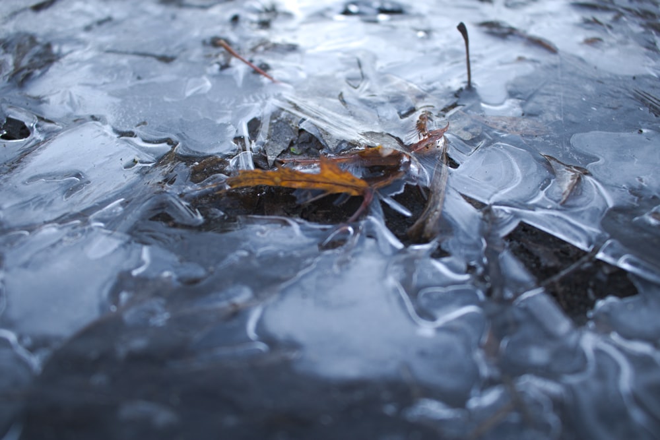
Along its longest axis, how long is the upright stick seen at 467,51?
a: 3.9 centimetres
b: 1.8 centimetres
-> a
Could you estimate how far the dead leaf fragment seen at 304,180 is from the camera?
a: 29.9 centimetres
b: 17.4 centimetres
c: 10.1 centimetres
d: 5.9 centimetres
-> a
